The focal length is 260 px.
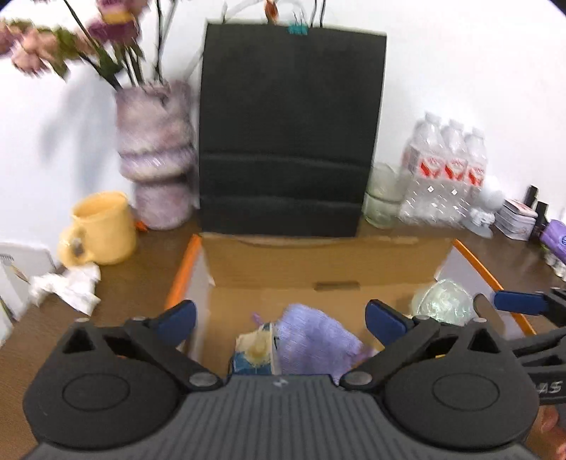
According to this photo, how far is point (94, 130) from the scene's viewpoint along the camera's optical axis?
1.386ft

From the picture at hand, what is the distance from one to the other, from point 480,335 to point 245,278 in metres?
0.261

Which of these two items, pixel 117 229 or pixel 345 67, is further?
pixel 117 229

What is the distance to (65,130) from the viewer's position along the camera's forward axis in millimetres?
410

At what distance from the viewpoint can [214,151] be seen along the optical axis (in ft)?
1.164

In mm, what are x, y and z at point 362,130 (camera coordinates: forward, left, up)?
(336, -112, 149)

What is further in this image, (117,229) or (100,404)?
(117,229)

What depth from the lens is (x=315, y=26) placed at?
274mm

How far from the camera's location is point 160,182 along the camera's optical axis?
37.9cm

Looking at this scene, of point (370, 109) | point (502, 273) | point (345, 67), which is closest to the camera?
point (345, 67)

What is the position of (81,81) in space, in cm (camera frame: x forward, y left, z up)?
(36.2, 42.2, 32.8)

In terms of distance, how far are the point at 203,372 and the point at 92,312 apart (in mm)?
283

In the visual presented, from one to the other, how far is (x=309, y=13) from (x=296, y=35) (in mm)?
126

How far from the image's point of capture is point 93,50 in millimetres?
238

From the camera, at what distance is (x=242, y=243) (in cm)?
28.2

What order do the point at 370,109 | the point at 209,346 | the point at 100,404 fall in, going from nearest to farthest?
the point at 100,404
the point at 209,346
the point at 370,109

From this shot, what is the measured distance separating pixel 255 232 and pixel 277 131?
15.9 centimetres

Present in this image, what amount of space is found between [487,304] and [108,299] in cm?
45.9

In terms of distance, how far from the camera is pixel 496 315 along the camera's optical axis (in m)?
0.214

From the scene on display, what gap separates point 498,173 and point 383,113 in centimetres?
36.2

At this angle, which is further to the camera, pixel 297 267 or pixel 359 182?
pixel 359 182

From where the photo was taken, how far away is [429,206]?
0.482m

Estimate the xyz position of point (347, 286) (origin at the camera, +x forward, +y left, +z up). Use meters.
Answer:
(0.324, -0.083, -0.062)
